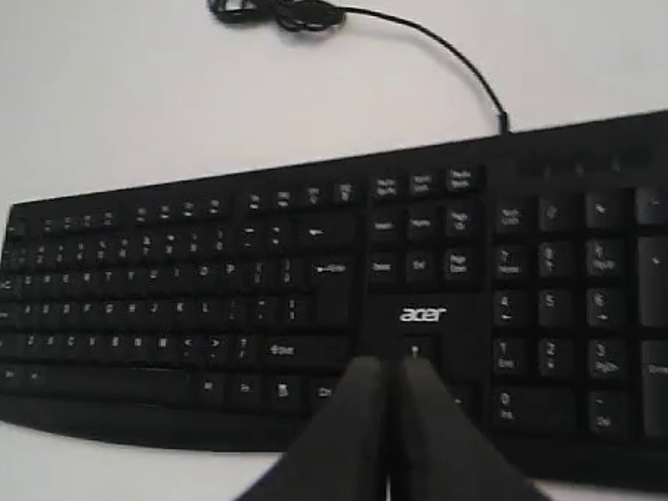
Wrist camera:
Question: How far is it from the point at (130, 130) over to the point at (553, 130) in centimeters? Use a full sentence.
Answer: The straight-line distance between the point at (130, 130) and the point at (553, 130) is 30.3 centimeters.

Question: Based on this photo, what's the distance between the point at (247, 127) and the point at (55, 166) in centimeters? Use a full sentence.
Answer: The estimated distance from the point at (55, 166) to the point at (247, 127) is 17.5 centimeters.

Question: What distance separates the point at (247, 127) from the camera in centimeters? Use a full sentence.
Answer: The point at (247, 127) appears at a camera distance of 44.1 centimeters.

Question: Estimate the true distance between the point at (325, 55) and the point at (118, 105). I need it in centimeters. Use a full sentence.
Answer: The distance of the point at (325, 55) from the point at (118, 105) is about 17.1 centimeters.

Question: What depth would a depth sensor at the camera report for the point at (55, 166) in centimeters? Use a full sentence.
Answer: In camera coordinates, the point at (55, 166) has a depth of 53.6 centimeters.

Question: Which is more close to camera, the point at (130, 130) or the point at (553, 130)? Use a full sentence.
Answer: In this photo, of the point at (130, 130) and the point at (553, 130), the one closer to the camera is the point at (553, 130).

